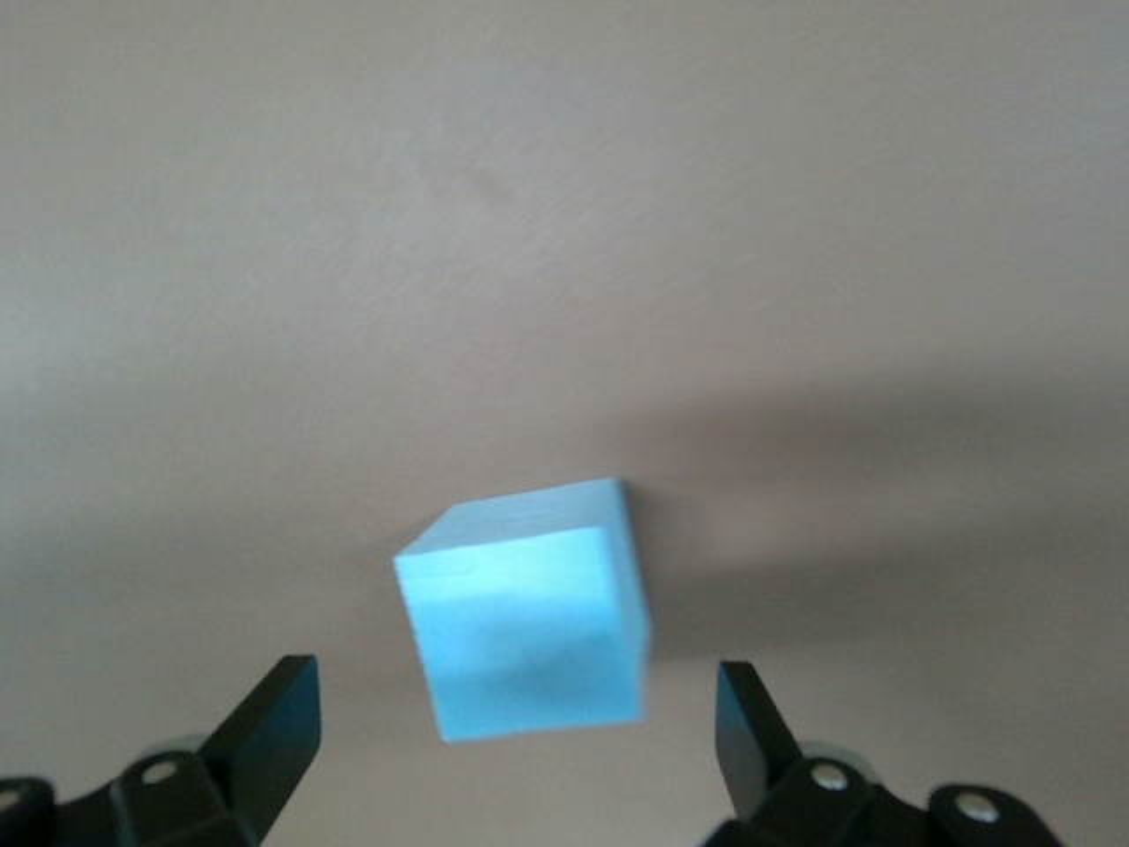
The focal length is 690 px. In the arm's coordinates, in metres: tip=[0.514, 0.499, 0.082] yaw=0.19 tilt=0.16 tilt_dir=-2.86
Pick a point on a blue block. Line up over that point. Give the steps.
Blue block: pixel (519, 583)
Where the gripper would land: (543, 631)
Gap right in the image ≈ -0.007 m
Gap up in the image ≈ 0.013 m
Image right, in the arm's axes = (cos(yaw), sin(yaw)) = (cos(0.19), sin(0.19)) = (0.982, 0.189)
Image up, in the arm's axes = (-sin(yaw), cos(yaw)) = (-0.189, 0.982)
Move = gap right × image right + gap up × image up = -0.007 × (0.982, 0.189) + 0.013 × (-0.189, 0.982) = (-0.009, 0.011) m
New position = tip + move = (0.514, 0.499) + (-0.009, 0.011) = (0.505, 0.510) m
Length of the move = √((-0.009)² + 0.011²) = 0.014 m
Lined up before the move (within 0.02 m)? 0.014 < 0.02, so yes
